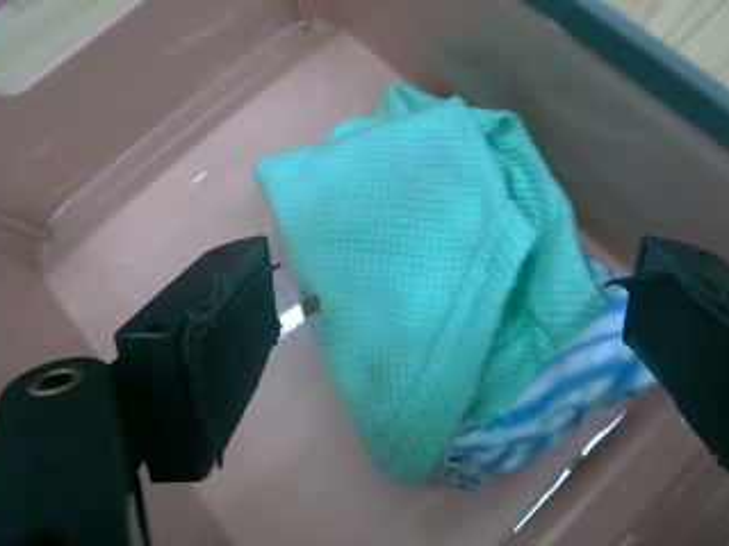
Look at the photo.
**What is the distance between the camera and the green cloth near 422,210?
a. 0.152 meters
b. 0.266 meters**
a. 0.152 meters

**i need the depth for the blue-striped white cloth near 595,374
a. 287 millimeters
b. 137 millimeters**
b. 137 millimeters

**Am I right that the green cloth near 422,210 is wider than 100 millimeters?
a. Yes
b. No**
b. No

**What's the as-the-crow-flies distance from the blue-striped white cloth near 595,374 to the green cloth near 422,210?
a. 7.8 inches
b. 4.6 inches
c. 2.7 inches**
c. 2.7 inches

